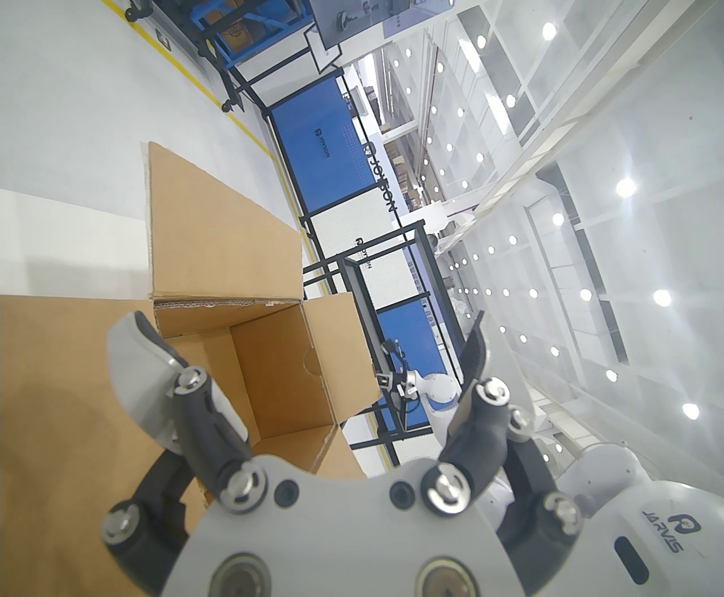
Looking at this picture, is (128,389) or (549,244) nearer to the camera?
(128,389)

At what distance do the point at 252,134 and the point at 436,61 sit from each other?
365.7 centimetres

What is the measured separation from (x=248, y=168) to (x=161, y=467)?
270.2 centimetres

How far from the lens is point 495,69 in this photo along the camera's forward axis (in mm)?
3776

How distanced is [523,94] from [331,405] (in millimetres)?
5231

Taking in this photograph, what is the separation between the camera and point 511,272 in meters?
5.463

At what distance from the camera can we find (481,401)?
77 millimetres

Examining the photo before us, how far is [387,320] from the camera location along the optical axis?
3.133 metres

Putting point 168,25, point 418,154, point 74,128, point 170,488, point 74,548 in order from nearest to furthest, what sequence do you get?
point 170,488 → point 74,548 → point 74,128 → point 168,25 → point 418,154

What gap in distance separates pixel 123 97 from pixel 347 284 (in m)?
1.434

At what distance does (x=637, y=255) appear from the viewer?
3367mm

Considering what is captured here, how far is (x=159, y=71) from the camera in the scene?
1.554 metres

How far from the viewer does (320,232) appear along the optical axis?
3.224 meters

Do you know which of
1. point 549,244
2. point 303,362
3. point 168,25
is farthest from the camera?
point 549,244

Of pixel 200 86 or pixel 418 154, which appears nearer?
pixel 200 86

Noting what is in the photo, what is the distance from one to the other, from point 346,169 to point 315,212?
1.975 ft

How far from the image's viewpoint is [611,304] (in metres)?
3.915

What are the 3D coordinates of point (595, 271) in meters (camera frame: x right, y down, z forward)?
(3.875, -0.502, 4.014)

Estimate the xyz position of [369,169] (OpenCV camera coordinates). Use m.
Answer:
(0.268, -1.523, 3.050)

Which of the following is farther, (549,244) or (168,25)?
(549,244)

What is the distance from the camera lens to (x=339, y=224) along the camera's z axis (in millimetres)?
3176

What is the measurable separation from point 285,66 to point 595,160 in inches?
164.36

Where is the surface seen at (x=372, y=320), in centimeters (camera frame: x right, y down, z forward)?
(12.7, 8.1, 130.5)
